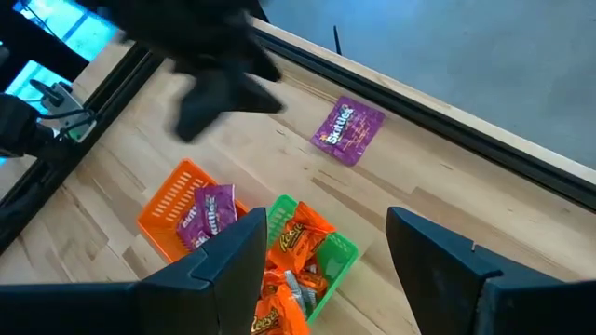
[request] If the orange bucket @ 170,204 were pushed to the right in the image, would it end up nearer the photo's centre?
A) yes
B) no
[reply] A
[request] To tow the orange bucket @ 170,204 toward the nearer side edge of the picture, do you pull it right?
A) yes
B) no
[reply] B
